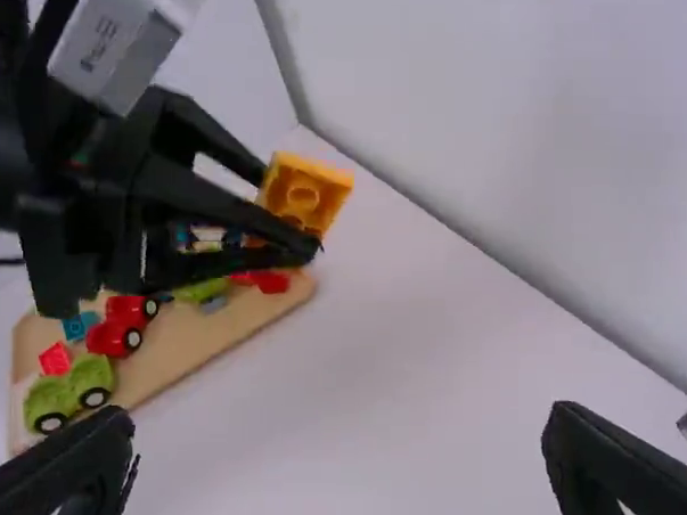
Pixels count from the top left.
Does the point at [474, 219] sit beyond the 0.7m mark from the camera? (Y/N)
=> N.
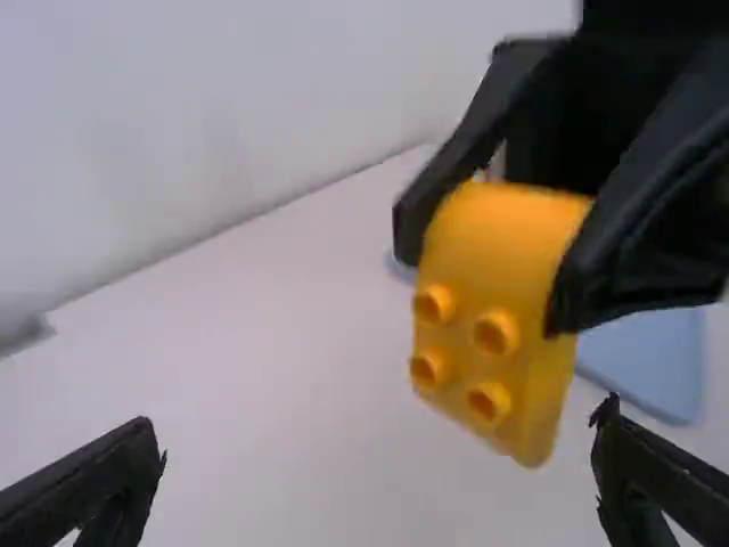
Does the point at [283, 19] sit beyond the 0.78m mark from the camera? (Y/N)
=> N.
